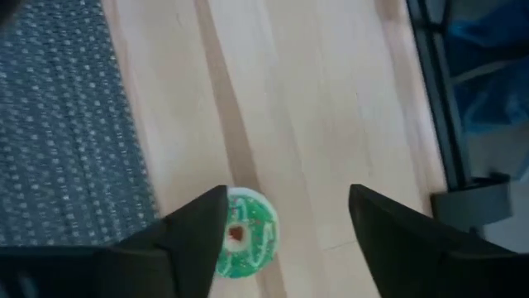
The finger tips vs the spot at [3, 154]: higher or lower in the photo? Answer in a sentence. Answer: In the photo, the finger tips appear lower than the spot at [3, 154].
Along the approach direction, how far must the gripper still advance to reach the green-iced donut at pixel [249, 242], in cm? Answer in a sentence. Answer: In the pointing direction, the distance still to close between the jaws and the green-iced donut at pixel [249, 242] is 2.5 cm.
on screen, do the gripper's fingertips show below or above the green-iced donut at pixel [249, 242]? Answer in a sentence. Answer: The gripper's fingertips appear above the green-iced donut at pixel [249, 242] in the picture.
